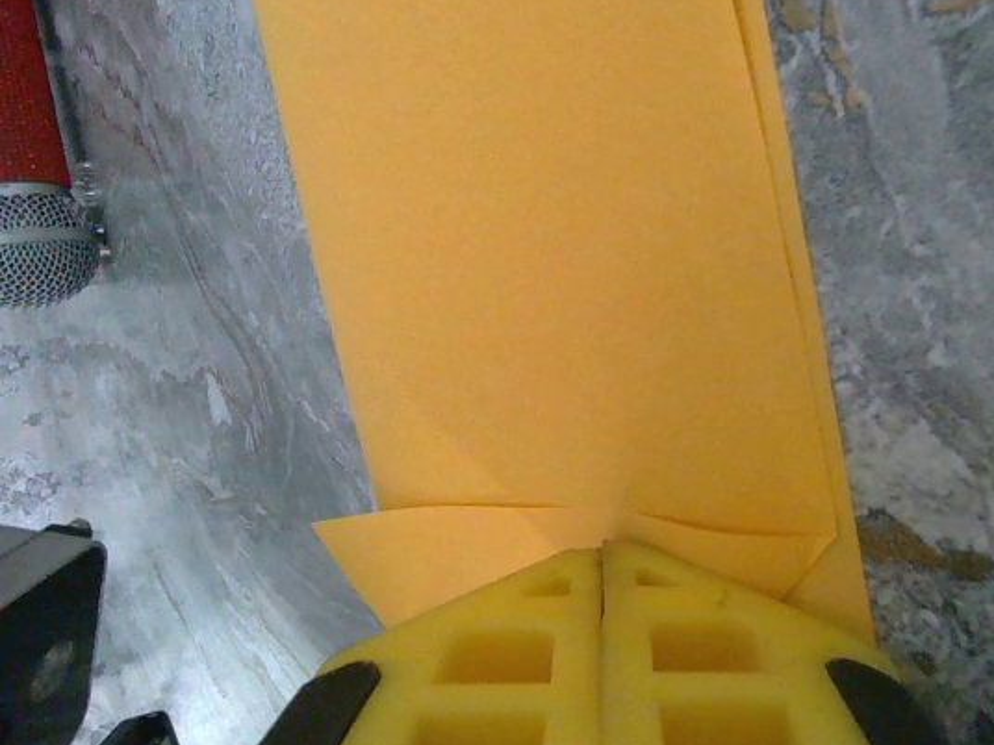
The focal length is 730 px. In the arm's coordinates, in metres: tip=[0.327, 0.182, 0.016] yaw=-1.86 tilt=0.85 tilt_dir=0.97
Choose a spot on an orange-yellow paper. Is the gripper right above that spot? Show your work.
Orange-yellow paper: at (522, 49)
Where the gripper would land: (619, 574)
Gap right in the picture ≈ -0.011 m
Gap up in the picture ≈ 0.066 m
Picture right, in the arm's axes = (cos(yaw), sin(yaw)) = (cos(-1.86), sin(-1.86)) = (-0.285, -0.958)
Picture up, in the arm's axes = (-sin(yaw), cos(yaw)) = (0.958, -0.285)
Move = gap right × picture right + gap up × picture up = -0.011 × (-0.285, -0.958) + 0.066 × (0.958, -0.285) = (0.066, -0.008) m
Goal = tip + move = (0.327, 0.182) + (0.066, -0.008) = (0.393, 0.174) m
Length of the move = √(0.066² + (-0.008)²) = 0.066 m
Lined up (within 0.02 m)? 0.066 ≥ 0.02, so no
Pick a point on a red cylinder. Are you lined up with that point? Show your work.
Red cylinder: at (30, 136)
Where the gripper would land: (619, 574)
Gap right in the picture ≈ -0.308 m
Gap up in the picture ≈ 0.066 m
Picture right, in the arm's axes = (cos(yaw), sin(yaw)) = (cos(-1.86), sin(-1.86)) = (-0.285, -0.958)
Picture up, in the arm's axes = (-sin(yaw), cos(yaw)) = (0.958, -0.285)
Move = gap right × picture right + gap up × picture up = -0.308 × (-0.285, -0.958) + 0.066 × (0.958, -0.285) = (0.151, 0.276) m
Goal = tip + move = (0.327, 0.182) + (0.151, 0.276) = (0.478, 0.458) m
Length of the move = √(0.151² + 0.276²) = 0.315 m
Lined up (within 0.02 m)? 0.315 ≥ 0.02, so no
